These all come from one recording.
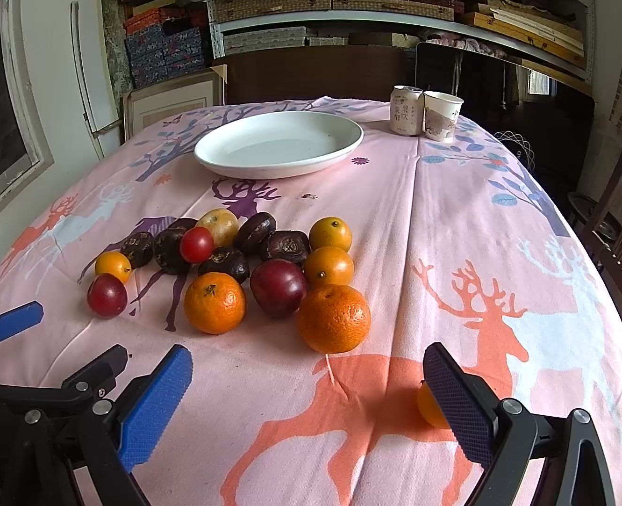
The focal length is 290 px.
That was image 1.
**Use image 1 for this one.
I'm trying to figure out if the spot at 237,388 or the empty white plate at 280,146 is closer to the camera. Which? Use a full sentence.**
Comparing the spot at 237,388 with the empty white plate at 280,146, the nearer to the camera is the spot at 237,388.

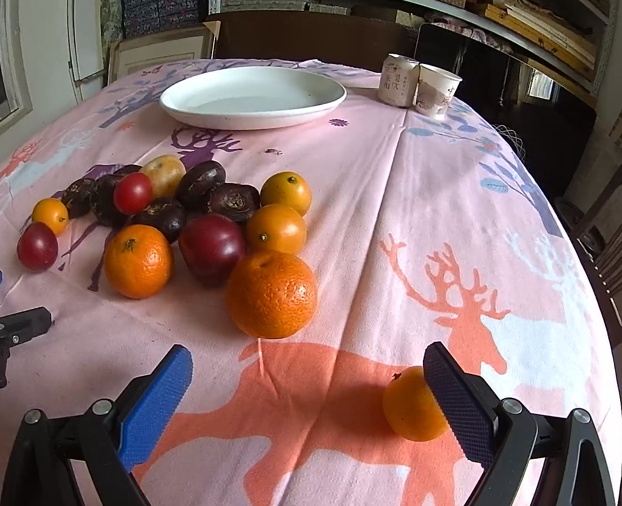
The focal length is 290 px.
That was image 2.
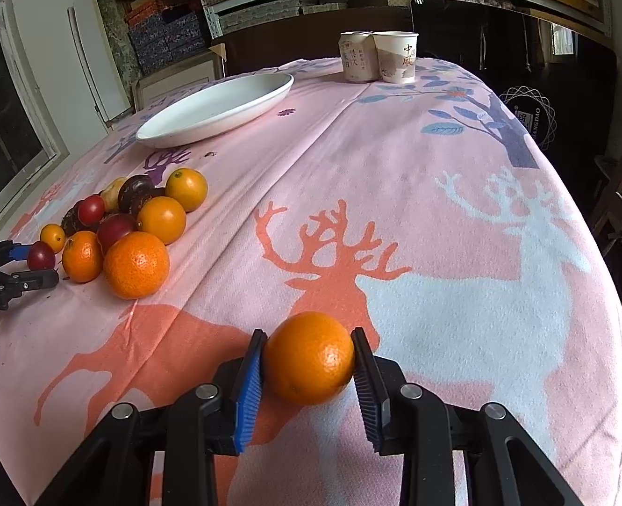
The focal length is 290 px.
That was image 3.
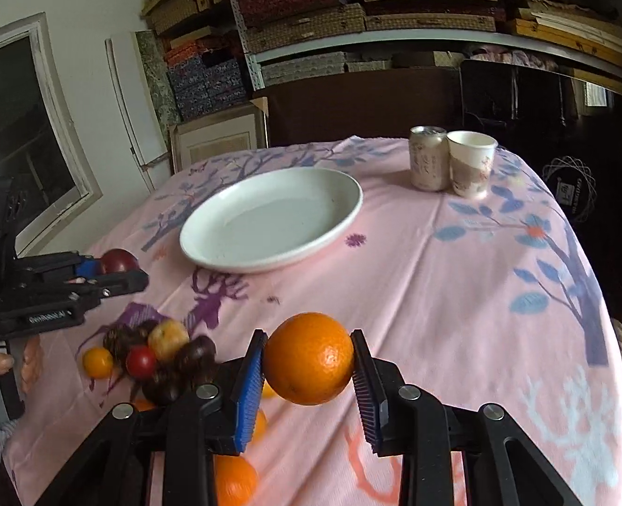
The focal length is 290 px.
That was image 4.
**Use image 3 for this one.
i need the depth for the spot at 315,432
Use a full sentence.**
The camera sees the spot at 315,432 at a depth of 9.9 centimetres.

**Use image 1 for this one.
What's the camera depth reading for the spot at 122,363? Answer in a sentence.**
The camera's distance to the spot at 122,363 comes out to 13.8 centimetres.

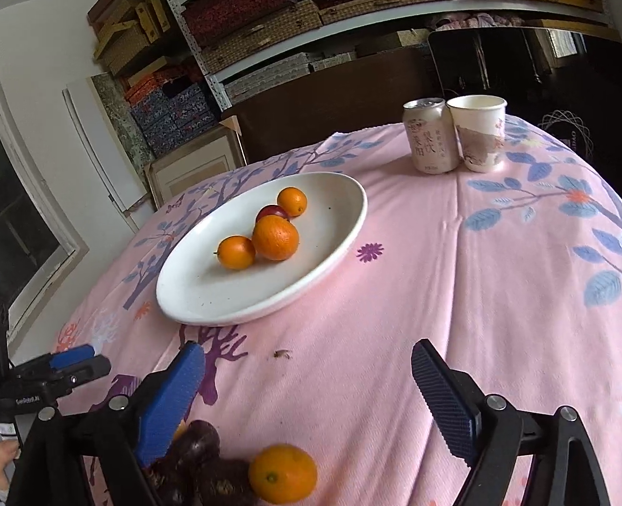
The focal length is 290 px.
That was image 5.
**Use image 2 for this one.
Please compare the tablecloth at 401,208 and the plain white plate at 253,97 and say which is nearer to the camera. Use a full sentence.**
Looking at the tablecloth at 401,208 and the plain white plate at 253,97, the camera sits closer to the tablecloth.

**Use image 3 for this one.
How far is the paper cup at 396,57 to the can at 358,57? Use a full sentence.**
The direct distance between the paper cup at 396,57 and the can at 358,57 works out to 6.7 centimetres.

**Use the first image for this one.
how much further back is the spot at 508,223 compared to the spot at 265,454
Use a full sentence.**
Compared with the spot at 265,454, the spot at 508,223 is farther from the lens by 14.3 centimetres.

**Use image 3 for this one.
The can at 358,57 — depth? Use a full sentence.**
The estimated depth of the can at 358,57 from the camera is 38.3 centimetres.

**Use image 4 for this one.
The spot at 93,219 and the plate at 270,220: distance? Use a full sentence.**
The actual distance between the spot at 93,219 and the plate at 270,220 is close to 128.6 centimetres.

